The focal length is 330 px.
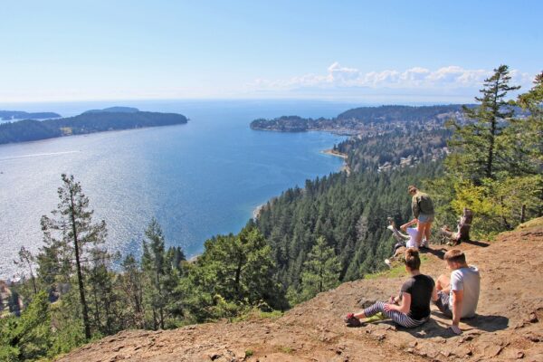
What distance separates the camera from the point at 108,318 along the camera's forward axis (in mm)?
30984

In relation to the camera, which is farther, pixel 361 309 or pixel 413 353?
pixel 361 309

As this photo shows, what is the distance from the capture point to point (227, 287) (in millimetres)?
22234

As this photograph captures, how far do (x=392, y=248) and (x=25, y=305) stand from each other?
198 ft

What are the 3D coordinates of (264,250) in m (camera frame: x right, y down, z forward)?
(-0.46, 4.71, 22.77)

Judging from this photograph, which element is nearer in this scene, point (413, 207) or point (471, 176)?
point (413, 207)

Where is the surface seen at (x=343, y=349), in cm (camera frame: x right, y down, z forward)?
(156, 365, 725)

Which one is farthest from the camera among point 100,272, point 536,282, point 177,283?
point 177,283

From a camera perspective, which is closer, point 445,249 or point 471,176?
point 445,249

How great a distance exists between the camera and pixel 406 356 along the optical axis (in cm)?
667

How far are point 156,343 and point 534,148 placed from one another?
21.9 metres

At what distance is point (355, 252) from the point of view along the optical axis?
71.0 m

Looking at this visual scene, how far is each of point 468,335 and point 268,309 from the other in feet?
51.9

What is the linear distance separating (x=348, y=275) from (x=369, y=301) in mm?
52310

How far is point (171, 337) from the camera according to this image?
9164 mm

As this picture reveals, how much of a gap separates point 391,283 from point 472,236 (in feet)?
23.4

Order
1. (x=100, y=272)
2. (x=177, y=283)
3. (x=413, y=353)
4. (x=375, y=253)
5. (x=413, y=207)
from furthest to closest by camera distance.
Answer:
(x=375, y=253)
(x=177, y=283)
(x=100, y=272)
(x=413, y=207)
(x=413, y=353)

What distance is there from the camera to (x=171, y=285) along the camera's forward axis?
3344cm

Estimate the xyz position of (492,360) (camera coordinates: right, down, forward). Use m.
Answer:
(3.83, 3.11, 5.79)

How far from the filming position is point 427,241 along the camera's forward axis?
13242mm

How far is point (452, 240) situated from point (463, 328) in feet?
25.5

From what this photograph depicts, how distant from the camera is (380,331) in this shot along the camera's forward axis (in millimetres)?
7637

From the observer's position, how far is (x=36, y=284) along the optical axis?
4638 cm
